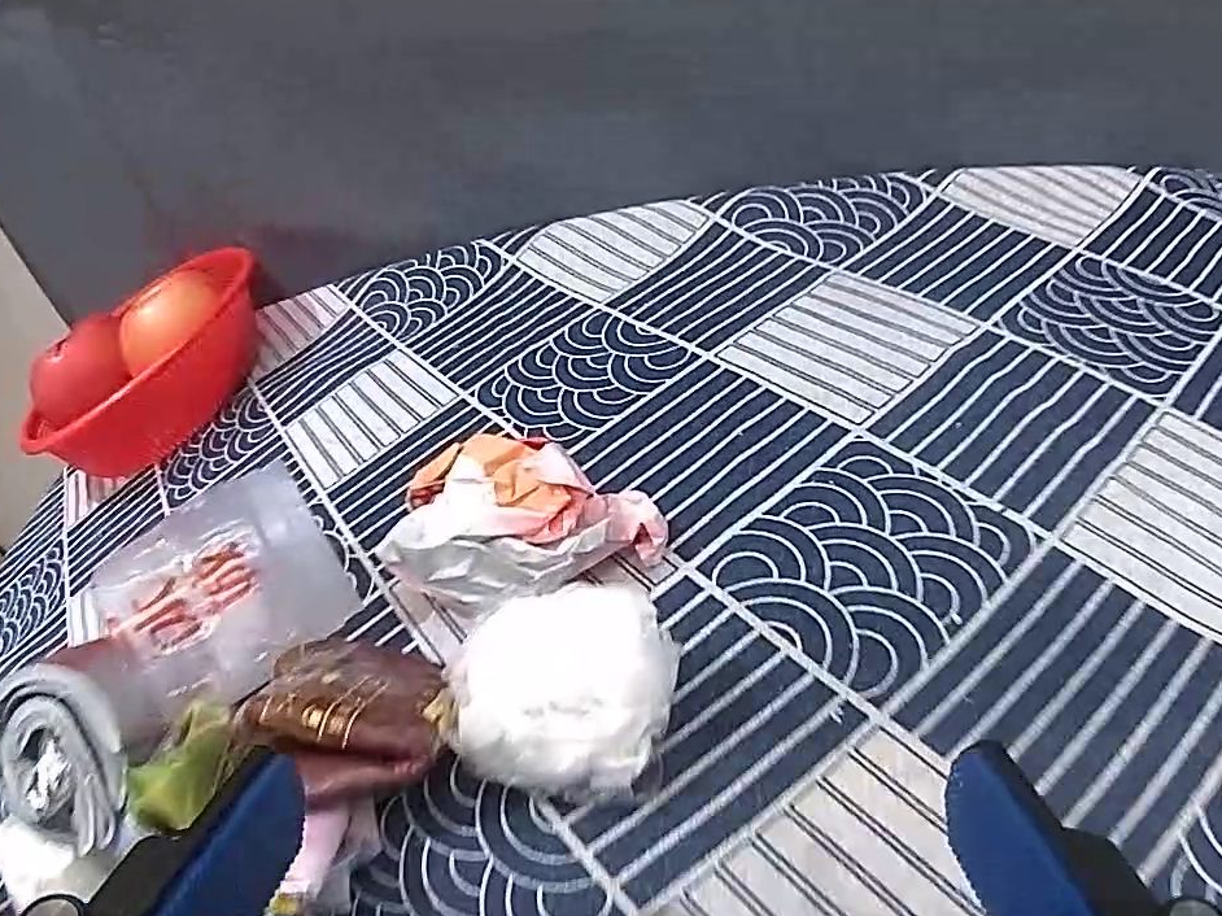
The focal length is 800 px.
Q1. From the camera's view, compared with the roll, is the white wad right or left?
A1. right

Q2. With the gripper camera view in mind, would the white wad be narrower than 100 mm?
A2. yep

